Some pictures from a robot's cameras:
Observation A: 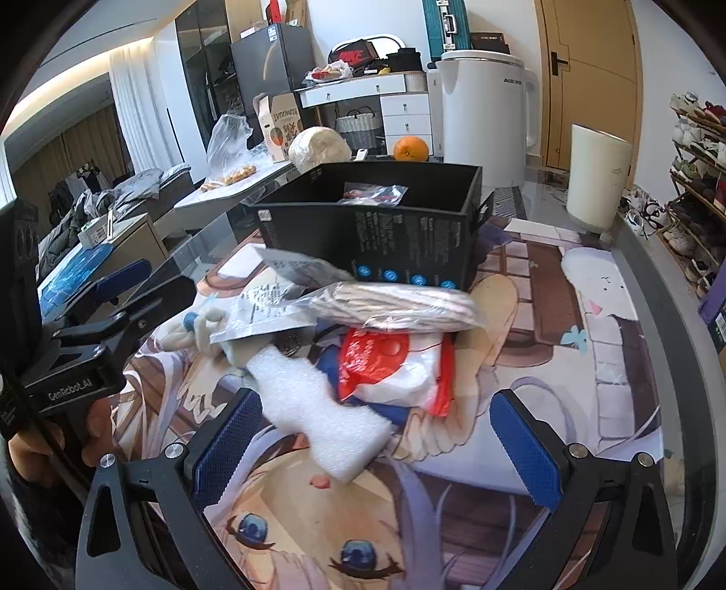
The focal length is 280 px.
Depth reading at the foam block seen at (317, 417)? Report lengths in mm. 129mm.
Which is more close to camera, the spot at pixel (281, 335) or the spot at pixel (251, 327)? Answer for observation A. The spot at pixel (251, 327).
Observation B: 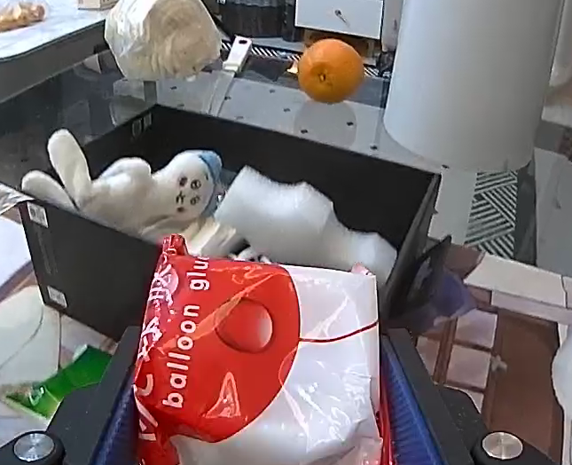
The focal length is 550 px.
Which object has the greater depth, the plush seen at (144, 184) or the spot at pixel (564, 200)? The spot at pixel (564, 200).
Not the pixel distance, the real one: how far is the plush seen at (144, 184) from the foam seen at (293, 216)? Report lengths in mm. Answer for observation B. 76mm.
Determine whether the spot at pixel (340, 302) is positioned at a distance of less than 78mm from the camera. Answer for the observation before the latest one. No.
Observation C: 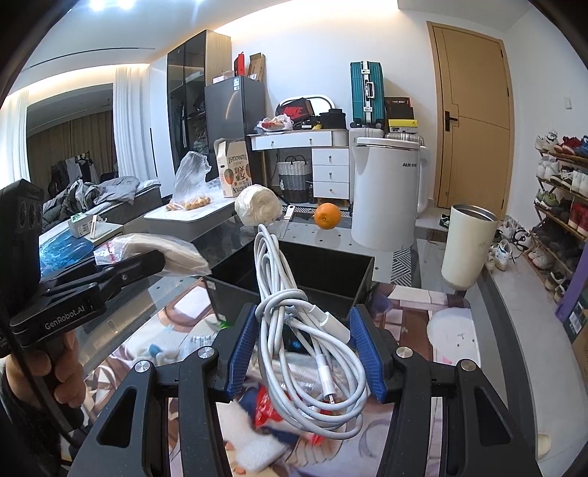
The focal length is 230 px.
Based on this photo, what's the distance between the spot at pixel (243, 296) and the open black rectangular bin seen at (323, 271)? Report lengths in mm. 124mm.
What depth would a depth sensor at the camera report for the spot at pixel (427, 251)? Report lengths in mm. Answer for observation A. 176mm.
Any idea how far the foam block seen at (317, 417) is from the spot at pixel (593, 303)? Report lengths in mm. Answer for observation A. 227mm.
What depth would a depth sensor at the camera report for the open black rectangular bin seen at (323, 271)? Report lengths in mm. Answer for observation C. 307mm.
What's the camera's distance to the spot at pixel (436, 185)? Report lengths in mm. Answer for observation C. 2006mm.
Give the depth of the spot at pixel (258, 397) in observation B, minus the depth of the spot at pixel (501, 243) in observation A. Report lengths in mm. -153mm.
